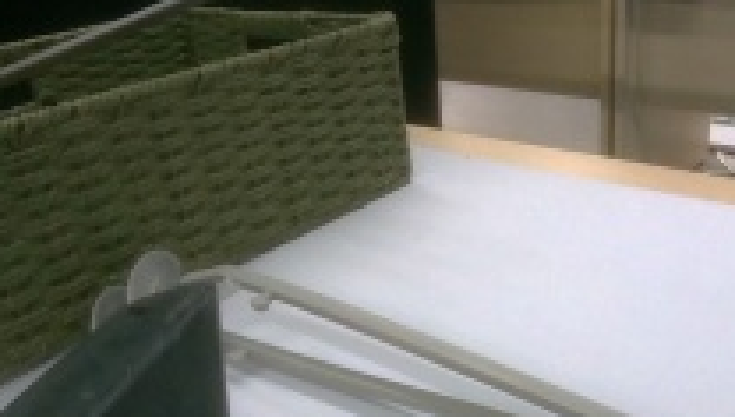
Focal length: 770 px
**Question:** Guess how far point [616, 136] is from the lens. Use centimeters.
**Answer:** ~169.9 cm.

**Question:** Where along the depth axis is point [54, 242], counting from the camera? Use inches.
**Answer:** ~15.7 in.

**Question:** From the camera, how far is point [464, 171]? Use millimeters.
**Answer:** ~582 mm.

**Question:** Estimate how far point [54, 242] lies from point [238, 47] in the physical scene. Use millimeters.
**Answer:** ~302 mm.

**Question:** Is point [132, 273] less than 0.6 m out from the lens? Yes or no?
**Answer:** Yes.

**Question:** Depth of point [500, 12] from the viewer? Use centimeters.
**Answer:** ~174.3 cm.

